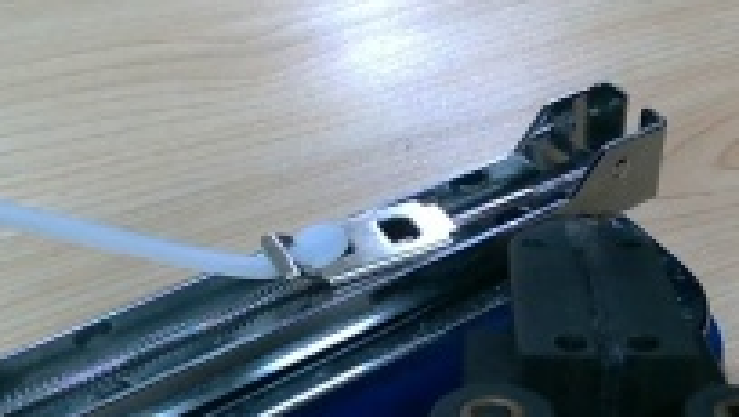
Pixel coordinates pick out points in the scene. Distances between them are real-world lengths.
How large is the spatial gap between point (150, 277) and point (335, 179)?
4.6 centimetres

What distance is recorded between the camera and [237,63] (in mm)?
232

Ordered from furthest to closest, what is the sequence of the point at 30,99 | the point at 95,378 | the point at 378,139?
1. the point at 30,99
2. the point at 378,139
3. the point at 95,378

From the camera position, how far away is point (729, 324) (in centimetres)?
13.3

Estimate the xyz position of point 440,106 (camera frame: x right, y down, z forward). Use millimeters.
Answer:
(19, -26, 205)

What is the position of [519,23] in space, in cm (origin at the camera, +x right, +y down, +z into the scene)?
(4.8, -5.8, 24.6)

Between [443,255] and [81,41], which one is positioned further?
[81,41]

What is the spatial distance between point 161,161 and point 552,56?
0.111 metres

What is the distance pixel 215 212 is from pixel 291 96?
0.052m

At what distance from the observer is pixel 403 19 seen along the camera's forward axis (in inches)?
9.91

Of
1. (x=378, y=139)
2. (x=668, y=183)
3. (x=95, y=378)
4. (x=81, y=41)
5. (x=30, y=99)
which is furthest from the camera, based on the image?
(x=81, y=41)

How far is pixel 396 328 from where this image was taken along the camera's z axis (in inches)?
3.71

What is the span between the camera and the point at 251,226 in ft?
0.556

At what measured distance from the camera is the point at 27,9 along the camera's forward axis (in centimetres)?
27.2

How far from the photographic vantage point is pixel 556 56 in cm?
22.5

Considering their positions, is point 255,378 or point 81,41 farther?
point 81,41

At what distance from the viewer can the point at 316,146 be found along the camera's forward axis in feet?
0.635

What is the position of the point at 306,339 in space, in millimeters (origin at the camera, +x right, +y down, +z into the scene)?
(-7, 15, 92)

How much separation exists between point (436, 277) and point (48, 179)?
122 millimetres

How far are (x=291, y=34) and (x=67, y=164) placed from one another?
0.082 m

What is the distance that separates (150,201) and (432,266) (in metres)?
0.099

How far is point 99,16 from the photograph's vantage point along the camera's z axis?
266 mm

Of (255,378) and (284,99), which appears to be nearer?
(255,378)
